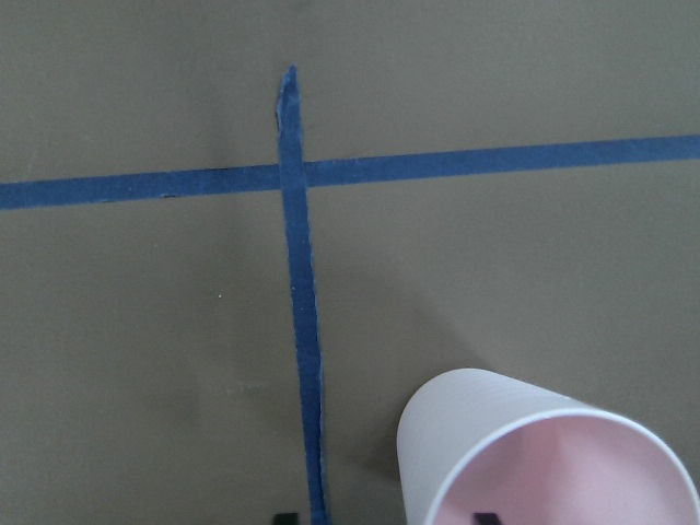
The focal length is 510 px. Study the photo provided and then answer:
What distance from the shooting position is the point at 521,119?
21.1 centimetres

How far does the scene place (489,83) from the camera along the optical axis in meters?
0.209

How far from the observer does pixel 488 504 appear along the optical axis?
0.211 metres

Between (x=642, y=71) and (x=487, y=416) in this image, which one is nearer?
(x=487, y=416)

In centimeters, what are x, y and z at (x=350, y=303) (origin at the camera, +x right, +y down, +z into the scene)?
(0.0, 1.6, 20.8)

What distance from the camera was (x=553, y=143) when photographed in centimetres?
21.3

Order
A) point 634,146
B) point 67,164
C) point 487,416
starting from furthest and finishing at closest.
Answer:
point 634,146 → point 67,164 → point 487,416

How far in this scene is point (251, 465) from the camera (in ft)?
0.680

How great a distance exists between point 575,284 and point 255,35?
0.166 meters

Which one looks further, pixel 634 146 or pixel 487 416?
pixel 634 146

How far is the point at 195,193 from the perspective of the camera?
20.0 centimetres

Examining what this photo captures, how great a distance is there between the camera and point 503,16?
20.8cm

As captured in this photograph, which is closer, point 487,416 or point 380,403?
point 487,416

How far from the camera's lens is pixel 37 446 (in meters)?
0.199

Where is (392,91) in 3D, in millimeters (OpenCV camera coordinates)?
(17, -70, 205)

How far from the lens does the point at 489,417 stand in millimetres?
162

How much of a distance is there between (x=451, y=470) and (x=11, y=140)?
196 millimetres

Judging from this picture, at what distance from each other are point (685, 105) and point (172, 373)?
0.243 m

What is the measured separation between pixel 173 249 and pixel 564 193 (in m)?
0.162

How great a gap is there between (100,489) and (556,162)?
228 millimetres

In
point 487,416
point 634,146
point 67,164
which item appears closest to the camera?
point 487,416

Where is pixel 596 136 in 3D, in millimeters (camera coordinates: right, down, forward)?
(104, -55, 214)

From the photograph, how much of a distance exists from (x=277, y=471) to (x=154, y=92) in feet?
0.521
